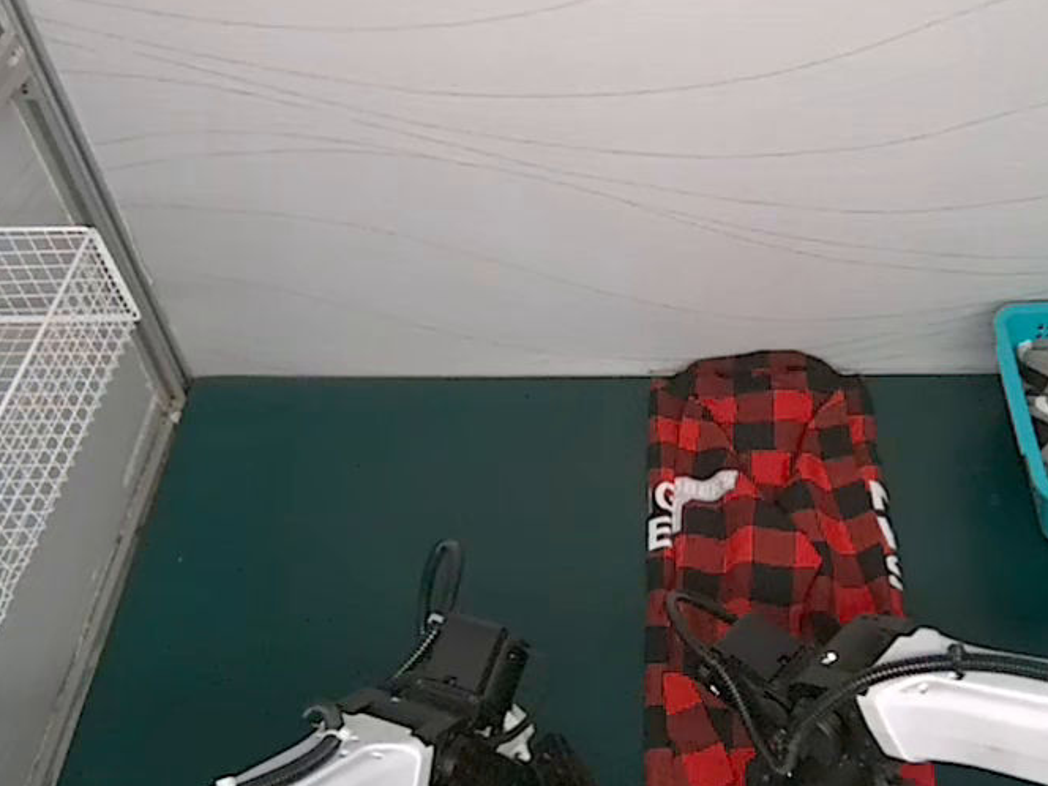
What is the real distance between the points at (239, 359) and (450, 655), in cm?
65.1
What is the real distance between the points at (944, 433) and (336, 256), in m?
0.667
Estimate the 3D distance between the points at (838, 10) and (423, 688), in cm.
64.0
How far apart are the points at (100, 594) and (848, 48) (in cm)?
86.9
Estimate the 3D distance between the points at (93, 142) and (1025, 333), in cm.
91.1
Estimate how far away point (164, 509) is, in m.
1.139
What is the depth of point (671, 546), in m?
1.086
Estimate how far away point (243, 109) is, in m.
1.019
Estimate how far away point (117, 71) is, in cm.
99.9
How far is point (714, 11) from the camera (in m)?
0.947
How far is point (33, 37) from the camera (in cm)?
96.3
